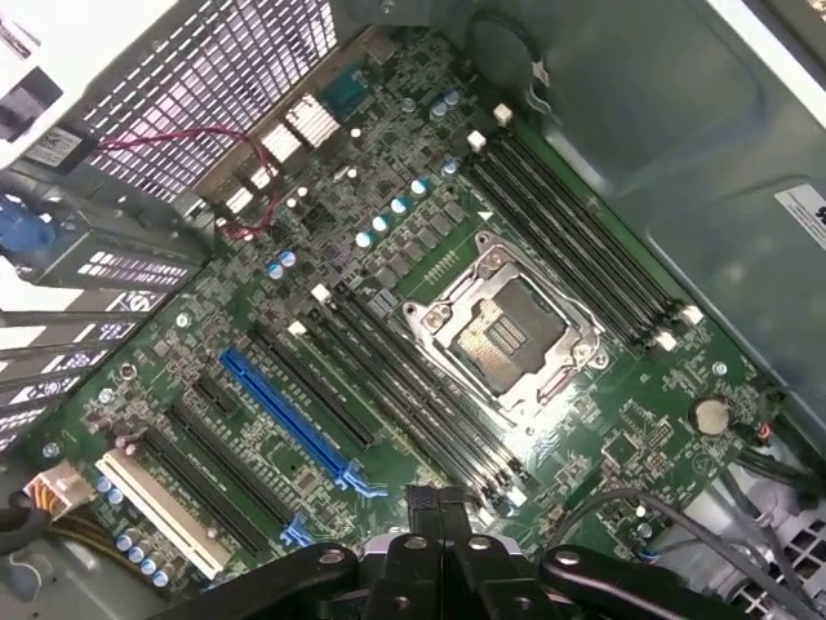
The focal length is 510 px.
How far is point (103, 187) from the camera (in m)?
0.191
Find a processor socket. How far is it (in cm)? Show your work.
Position in the image: (500, 330)
Endpoints: (457, 279), (561, 388)
Span in pixels = √((561 - 457)² + (388 - 279)²) = 151 px
Actual span ≈ 8.4 cm
Depth = focal length × actual span / span in pixels = 510 × 8.4 / 151 = 28.4 cm
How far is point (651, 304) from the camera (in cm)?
28.3
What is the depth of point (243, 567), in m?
0.279
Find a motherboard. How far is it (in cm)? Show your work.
Position in the image: (443, 317)
Endpoints: (213, 582), (600, 203)
Span in pixels = √((600 - 213)² + (582 - 203)²) = 542 px
Actual span ≈ 30.2 cm
Depth = focal length × actual span / span in pixels = 510 × 30.2 / 542 = 28.4 cm
